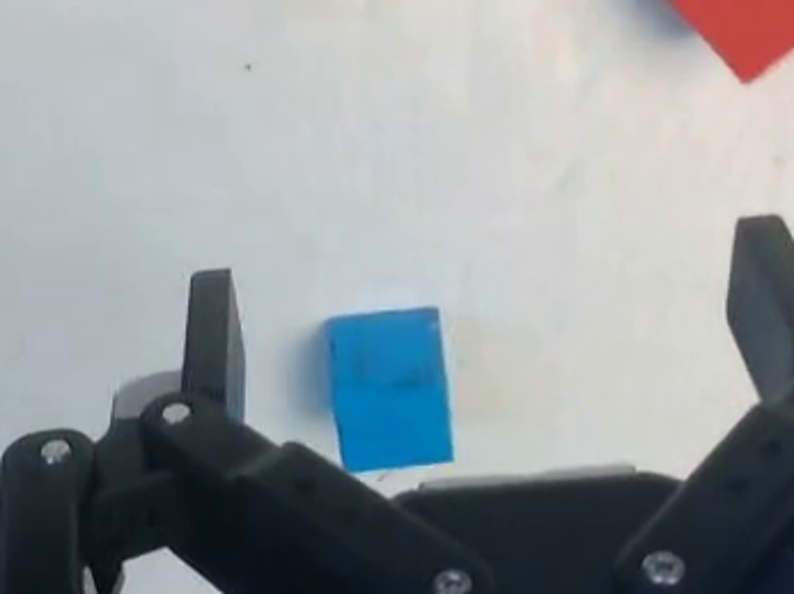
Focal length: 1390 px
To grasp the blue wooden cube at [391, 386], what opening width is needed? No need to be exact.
0.05 meters.
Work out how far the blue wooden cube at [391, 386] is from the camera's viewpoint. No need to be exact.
0.59 meters.
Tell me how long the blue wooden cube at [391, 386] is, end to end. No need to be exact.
0.07 meters.
